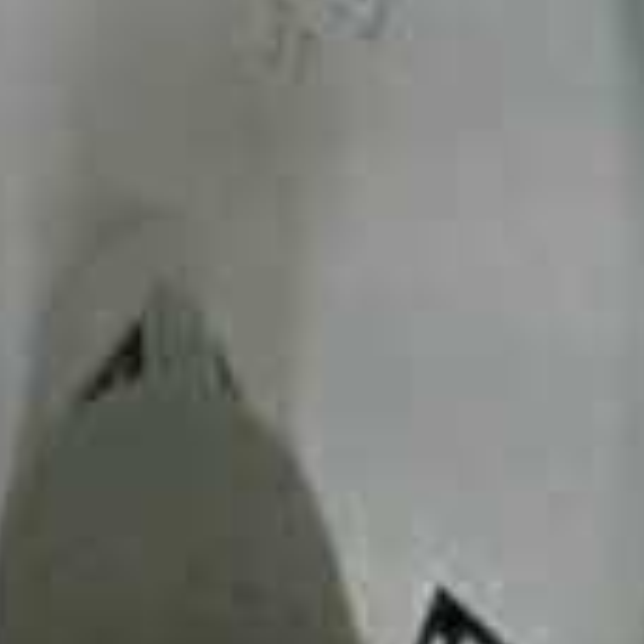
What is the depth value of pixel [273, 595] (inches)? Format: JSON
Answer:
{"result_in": 2.7}
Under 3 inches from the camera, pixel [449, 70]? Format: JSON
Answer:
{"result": false}
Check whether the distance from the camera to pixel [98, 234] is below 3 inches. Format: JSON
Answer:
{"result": false}
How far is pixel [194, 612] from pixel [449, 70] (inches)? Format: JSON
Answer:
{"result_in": 4.0}
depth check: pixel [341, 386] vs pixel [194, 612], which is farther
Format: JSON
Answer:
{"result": "pixel [341, 386]"}
